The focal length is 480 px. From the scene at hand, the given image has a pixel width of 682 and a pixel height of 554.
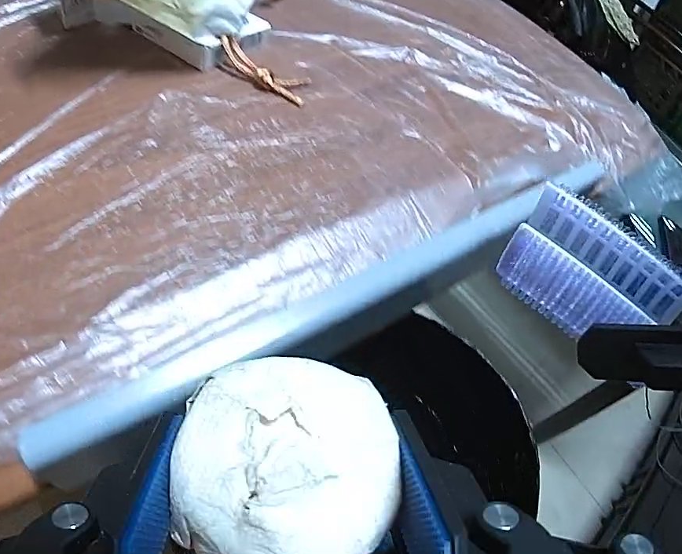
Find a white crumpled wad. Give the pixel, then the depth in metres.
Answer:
[284,479], 0.079 metres

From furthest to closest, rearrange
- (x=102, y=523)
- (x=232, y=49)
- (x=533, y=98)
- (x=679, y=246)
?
1. (x=679, y=246)
2. (x=533, y=98)
3. (x=232, y=49)
4. (x=102, y=523)

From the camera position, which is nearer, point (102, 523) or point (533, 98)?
point (102, 523)

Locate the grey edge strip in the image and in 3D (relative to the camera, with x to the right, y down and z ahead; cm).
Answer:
(303,315), at (-1.1, 1.1, 13.8)

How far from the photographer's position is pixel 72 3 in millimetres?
226

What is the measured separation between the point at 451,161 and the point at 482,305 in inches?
41.45

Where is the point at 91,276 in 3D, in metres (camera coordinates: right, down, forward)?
(-0.083, -0.001, 0.147)

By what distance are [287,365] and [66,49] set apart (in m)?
0.24

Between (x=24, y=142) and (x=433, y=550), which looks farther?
(x=24, y=142)

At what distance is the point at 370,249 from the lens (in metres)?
0.18

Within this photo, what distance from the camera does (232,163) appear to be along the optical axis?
0.19 meters

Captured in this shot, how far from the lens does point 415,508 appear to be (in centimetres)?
8.4

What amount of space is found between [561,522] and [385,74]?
3.203 ft

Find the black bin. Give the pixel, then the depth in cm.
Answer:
(452, 394), 32.5 cm

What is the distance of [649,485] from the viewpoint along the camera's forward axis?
0.80 m

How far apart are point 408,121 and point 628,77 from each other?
78.10 inches

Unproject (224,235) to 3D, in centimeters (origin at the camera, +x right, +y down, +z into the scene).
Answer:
(-4.2, -1.5, 17.0)

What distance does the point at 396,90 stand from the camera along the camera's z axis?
0.25 m

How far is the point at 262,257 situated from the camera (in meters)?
0.17

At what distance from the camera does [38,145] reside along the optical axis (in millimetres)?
177
